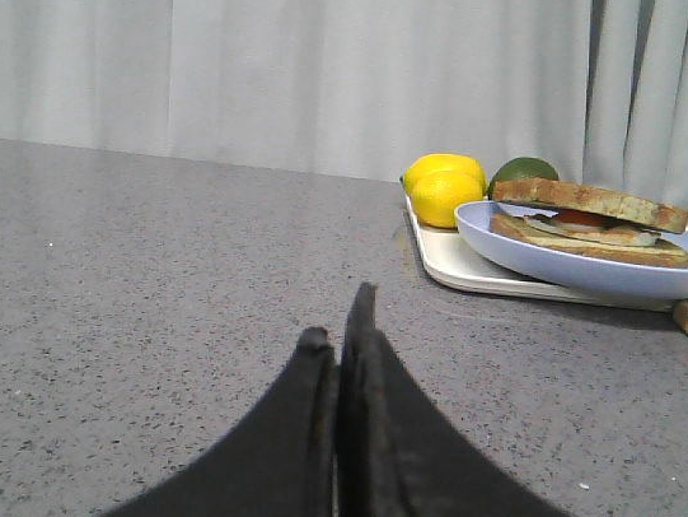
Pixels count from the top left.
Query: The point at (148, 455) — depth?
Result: 26.2 cm
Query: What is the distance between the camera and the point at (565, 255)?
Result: 41.7 cm
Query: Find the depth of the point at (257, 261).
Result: 47.9 cm
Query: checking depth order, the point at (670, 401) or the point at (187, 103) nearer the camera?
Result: The point at (670, 401)
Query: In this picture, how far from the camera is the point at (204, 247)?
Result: 49.4 cm
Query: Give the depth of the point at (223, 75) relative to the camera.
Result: 74.4 cm
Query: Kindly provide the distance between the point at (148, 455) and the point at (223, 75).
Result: 57.2 cm
